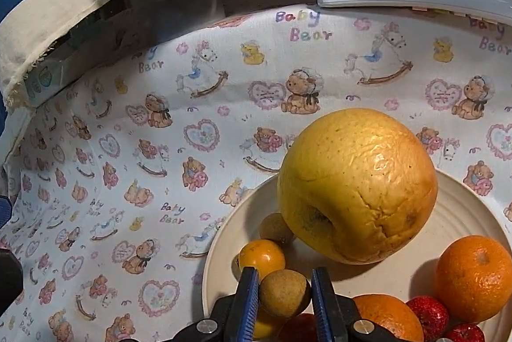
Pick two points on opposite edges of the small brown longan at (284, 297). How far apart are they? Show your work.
Physical size ≈ 2.3 cm
Endpoints: (282, 269), (287, 319)
Size in pixels = √((287 - 282)² + (319 - 269)²) = 50 px
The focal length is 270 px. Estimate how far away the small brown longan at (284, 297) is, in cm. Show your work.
Distance from the camera = focal length · physical size / size in pixels = 270 · 2.3 / 50 = 12.4 cm
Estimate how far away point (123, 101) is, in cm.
21.2
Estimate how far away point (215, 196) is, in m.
0.248
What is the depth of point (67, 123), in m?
0.248
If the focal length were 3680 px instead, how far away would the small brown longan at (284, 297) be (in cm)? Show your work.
Distance from the camera = focal length · physical size / size in pixels = 3680 · 2.3 / 50 = 169.3 cm
